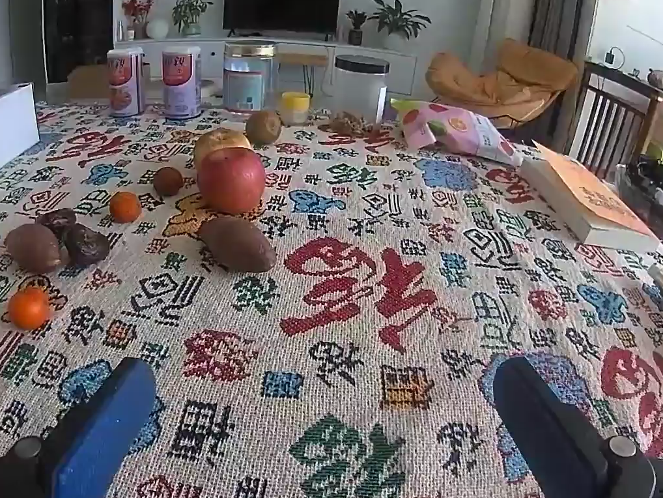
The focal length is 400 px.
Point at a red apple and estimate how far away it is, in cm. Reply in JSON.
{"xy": [230, 176], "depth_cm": 35.5}
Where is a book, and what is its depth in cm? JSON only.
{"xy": [596, 215], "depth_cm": 40.1}
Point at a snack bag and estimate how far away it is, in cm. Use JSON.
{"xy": [465, 132], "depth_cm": 56.7}
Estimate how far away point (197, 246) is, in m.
0.34
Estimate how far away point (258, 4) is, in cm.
261.8
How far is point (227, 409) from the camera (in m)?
0.21
